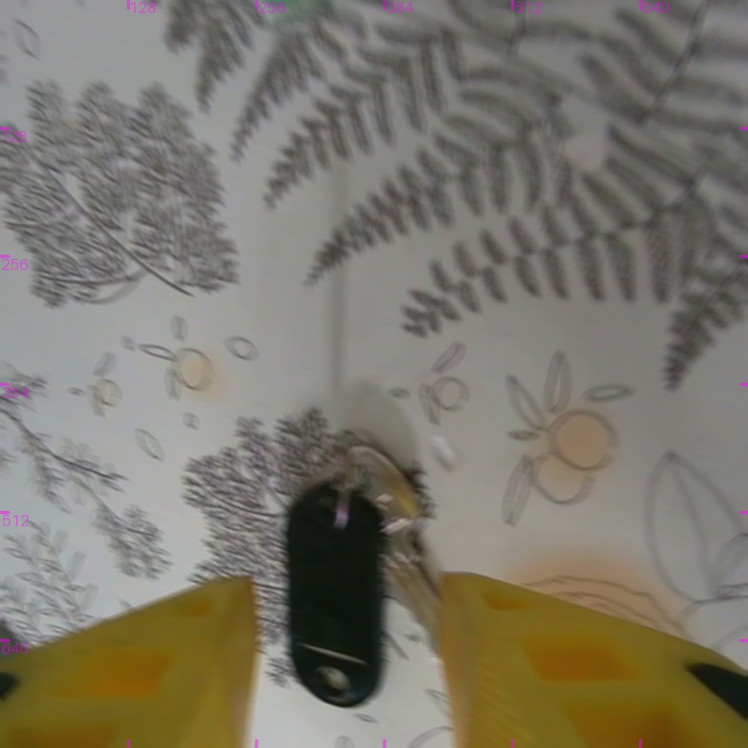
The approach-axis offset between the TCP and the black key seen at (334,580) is 25 mm.
